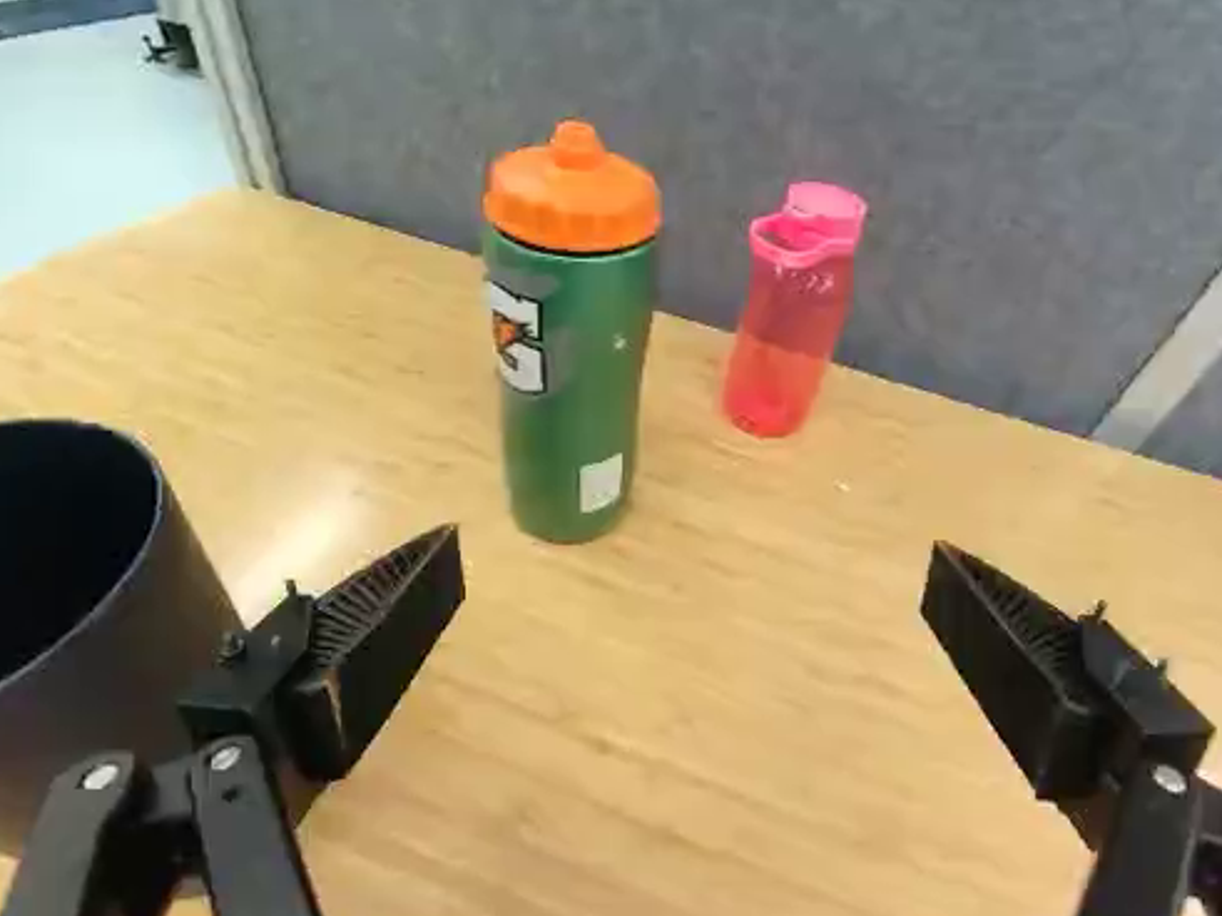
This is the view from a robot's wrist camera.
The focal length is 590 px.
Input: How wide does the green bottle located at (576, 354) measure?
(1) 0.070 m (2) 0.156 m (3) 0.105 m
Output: 1
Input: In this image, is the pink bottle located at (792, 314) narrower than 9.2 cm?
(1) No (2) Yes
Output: 2
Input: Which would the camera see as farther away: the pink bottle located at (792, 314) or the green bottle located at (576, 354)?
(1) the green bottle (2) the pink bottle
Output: 2
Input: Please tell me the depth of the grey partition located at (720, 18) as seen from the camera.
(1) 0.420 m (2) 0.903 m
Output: 1
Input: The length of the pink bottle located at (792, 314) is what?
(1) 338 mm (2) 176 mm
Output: 2
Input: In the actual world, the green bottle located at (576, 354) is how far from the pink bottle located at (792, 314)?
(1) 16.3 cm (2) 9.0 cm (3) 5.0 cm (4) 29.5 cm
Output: 1
